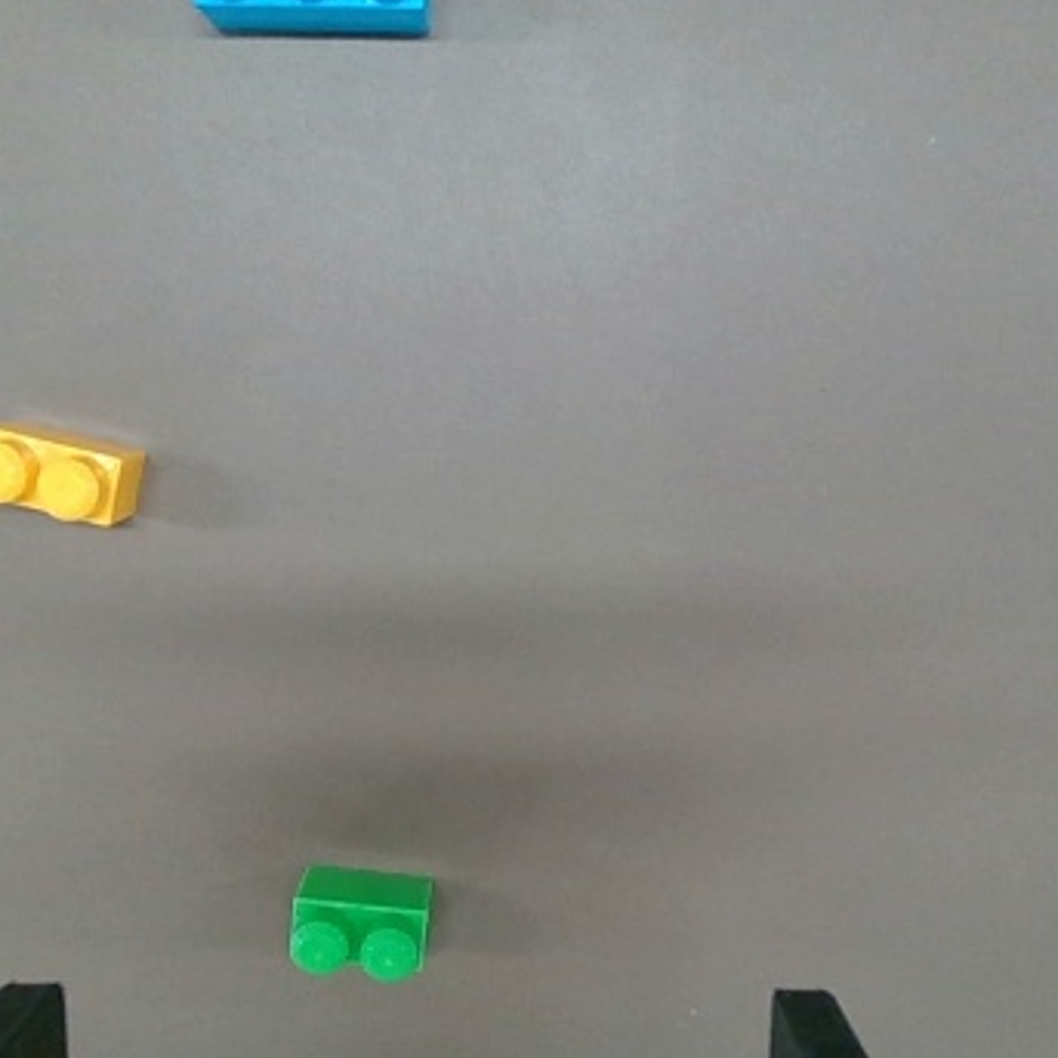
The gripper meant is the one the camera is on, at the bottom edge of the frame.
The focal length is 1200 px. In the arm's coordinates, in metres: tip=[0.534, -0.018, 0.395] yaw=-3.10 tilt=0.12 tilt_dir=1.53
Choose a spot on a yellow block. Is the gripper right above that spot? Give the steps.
Yellow block: at (75, 476)
Spot straight below the gripper: (486, 519)
Offset right in the picture ≈ -0.174 m
Offset up in the picture ≈ 0.030 m
Picture right, in the arm's axes = (cos(yaw), sin(yaw)) = (cos(-3.10), sin(-3.10)) = (-0.999, -0.042)
Picture up, in the arm's axes = (-sin(yaw), cos(yaw)) = (0.042, -0.999)
Move = offset right × picture right + offset up × picture up = -0.174 × (-0.999, -0.042) + 0.030 × (0.042, -0.999) = (0.175, -0.023) m
New position = tip + move = (0.534, -0.018) + (0.175, -0.023) = (0.709, -0.041) m
Distance to move = √(0.175² + (-0.023)²) = 0.177 m
Lined up (within 0.02 m)? 0.177 ≥ 0.02, so no
